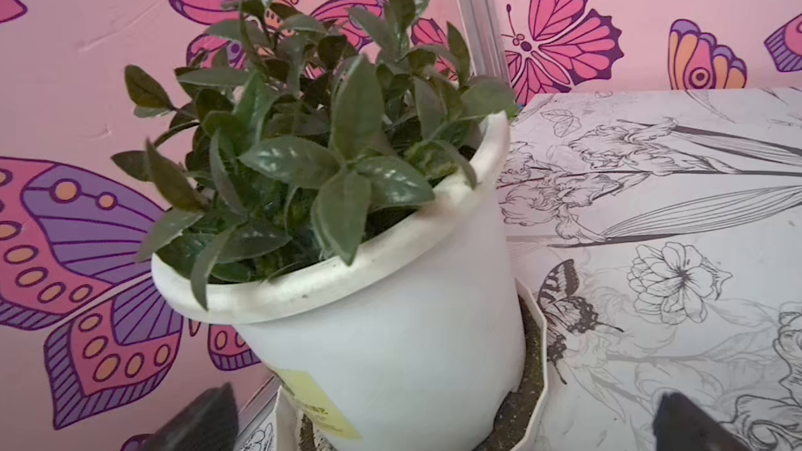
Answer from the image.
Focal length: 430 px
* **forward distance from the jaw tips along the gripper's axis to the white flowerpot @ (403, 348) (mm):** 57
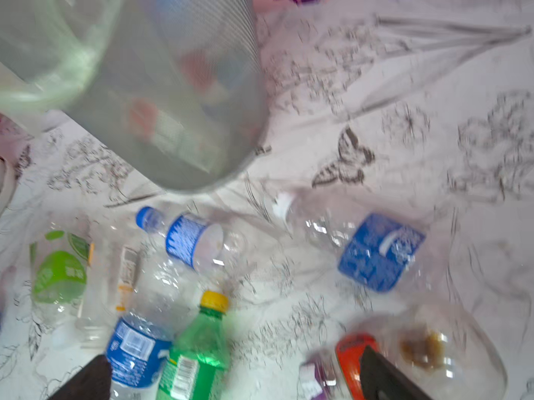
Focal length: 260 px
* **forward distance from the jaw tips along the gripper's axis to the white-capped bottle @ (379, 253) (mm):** 125
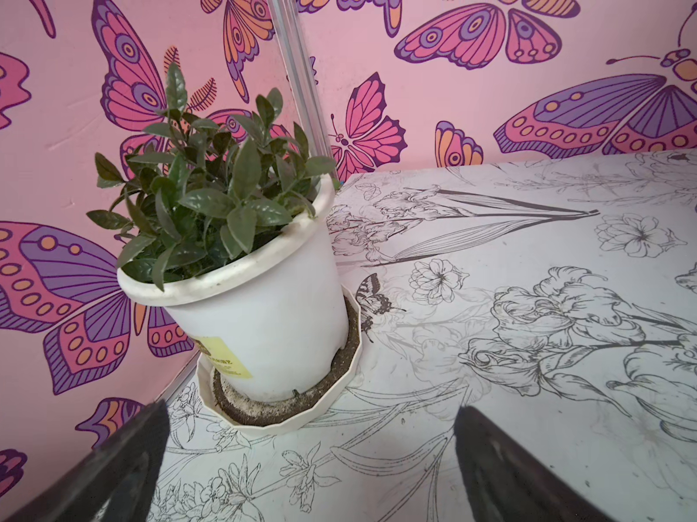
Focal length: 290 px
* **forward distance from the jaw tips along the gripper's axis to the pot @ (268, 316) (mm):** 90
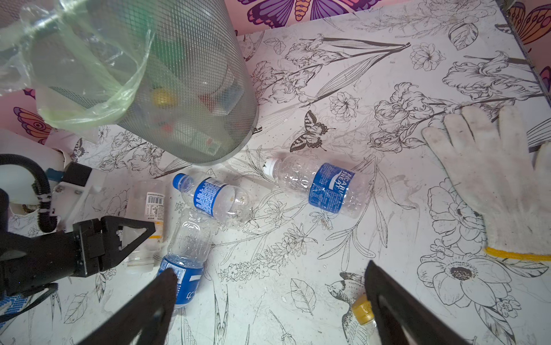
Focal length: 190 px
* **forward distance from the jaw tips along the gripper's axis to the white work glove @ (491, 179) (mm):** 181
